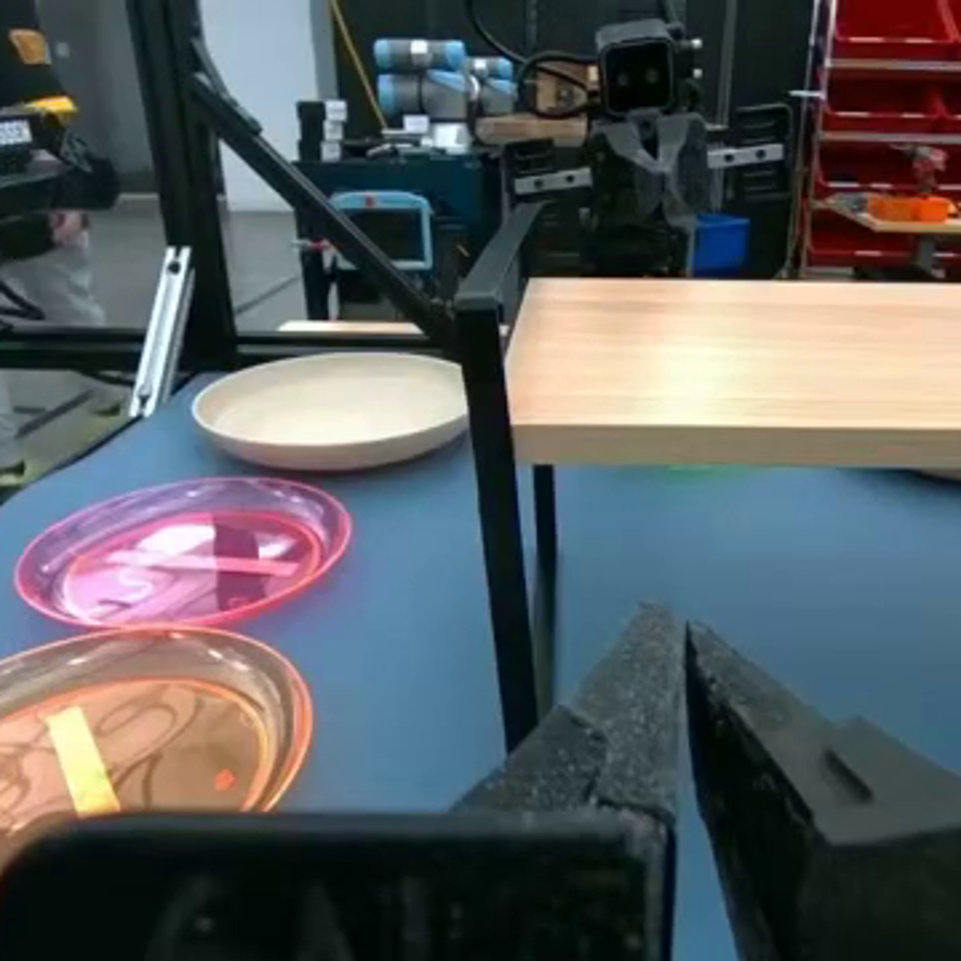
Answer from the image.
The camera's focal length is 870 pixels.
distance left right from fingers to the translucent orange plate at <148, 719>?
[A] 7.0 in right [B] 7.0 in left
[B]

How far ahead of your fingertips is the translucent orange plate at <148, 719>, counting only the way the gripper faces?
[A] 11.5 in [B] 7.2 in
[B]

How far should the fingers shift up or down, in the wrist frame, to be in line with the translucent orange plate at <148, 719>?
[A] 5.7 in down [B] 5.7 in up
[A]

